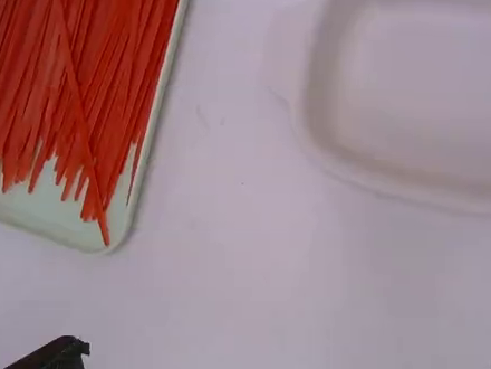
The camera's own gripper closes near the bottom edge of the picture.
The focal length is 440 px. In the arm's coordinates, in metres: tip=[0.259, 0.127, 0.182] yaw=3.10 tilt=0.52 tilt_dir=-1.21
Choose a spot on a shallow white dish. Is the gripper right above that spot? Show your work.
Shallow white dish: pixel (465, 88)
Spot straight below the gripper: (363, 253)
Offset right in the picture: about 0.069 m
Offset up in the picture: about 0.110 m
Picture right, in the arm's axes = (cos(yaw), sin(yaw)) = (cos(3.10), sin(3.10)) = (-0.999, 0.042)
Picture up, in the arm's axes = (-sin(yaw), cos(yaw)) = (-0.042, -0.999)
Move = offset right * picture right + offset up * picture up = 0.069 * (-0.999, 0.042) + 0.110 * (-0.042, -0.999) = (-0.074, -0.107) m
New position = tip + move = (0.259, 0.127) + (-0.074, -0.107) = (0.185, 0.020) m
Length of the move = sqrt((-0.074)^2 + (-0.107)^2) = 0.130 m
Lined up (within 0.02 m)? 0.130 >= 0.02, so no
